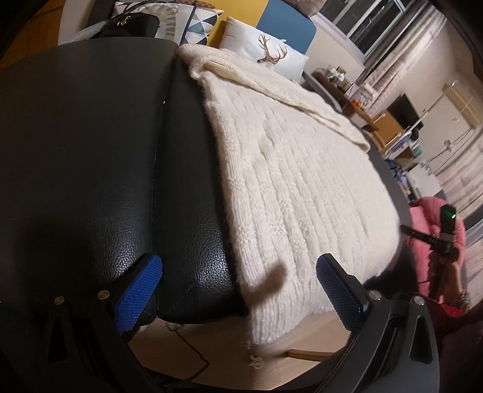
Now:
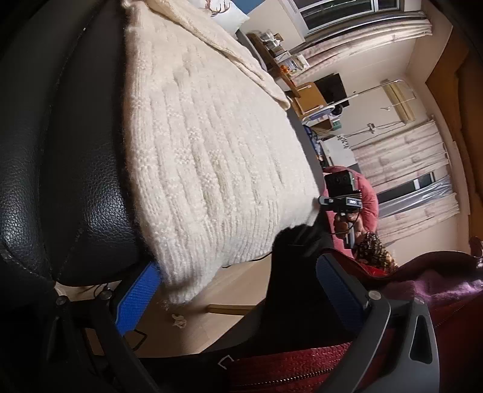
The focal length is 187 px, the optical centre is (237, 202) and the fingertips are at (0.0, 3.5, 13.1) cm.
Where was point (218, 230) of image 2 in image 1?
[305, 288]
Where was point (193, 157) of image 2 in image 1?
[286, 227]
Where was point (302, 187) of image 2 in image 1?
[388, 235]
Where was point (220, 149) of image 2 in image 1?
[308, 215]
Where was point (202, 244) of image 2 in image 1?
[290, 299]
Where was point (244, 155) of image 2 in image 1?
[330, 216]
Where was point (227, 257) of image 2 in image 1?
[312, 308]
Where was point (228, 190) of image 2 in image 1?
[315, 252]
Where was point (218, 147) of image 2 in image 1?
[307, 214]
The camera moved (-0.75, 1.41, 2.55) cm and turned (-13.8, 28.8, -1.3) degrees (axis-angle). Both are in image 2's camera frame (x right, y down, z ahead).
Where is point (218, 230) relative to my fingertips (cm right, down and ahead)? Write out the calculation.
Match in image 1: (305, 288)
Lens distortion: too large to triangulate
Depth by eye ≈ 12.2 cm
Right of the camera = (x - centre x) × depth / focal length = (218 - 237) × 12.2 / 187 = -1.2 cm
Down from the camera = (y - centre y) × depth / focal length = (230 - 202) × 12.2 / 187 = 1.8 cm
From the fingertips = (right, down, depth) - fingertips = (-1.2, 1.8, 12.2) - (0.0, 3.5, 13.1) = (-1.2, -1.7, -0.9) cm
Between the fingers? maybe
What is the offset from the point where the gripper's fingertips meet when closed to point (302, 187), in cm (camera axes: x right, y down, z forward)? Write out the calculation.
Match in image 1: (388, 235)
Lens distortion: too large to triangulate
Depth by eye ≈ 31.5 cm
Right of the camera ≈ 11.4 cm
Down from the camera ≈ -2.5 cm
From the fingertips = (right, down, depth) - fingertips = (11.4, -2.5, 31.5) - (0.0, 3.5, 13.1) = (11.4, -6.0, 18.4) cm
Between the fingers? no
